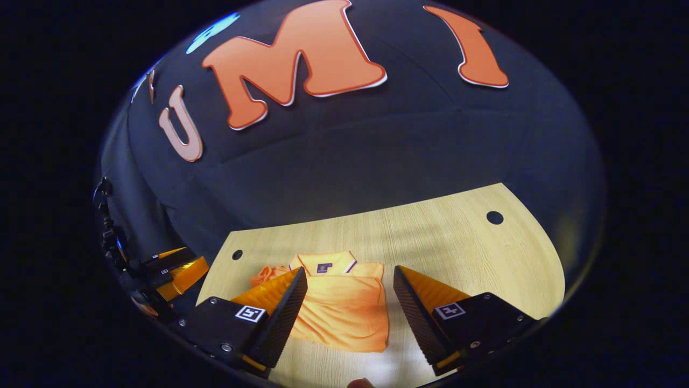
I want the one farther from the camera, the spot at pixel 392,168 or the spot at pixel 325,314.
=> The spot at pixel 392,168
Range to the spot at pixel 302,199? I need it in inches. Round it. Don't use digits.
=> Nineteen inches
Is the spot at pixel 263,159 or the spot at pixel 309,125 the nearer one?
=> The spot at pixel 309,125
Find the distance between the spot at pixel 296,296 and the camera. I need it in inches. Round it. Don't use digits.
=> Four inches
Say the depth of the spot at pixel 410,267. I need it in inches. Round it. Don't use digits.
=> Twelve inches
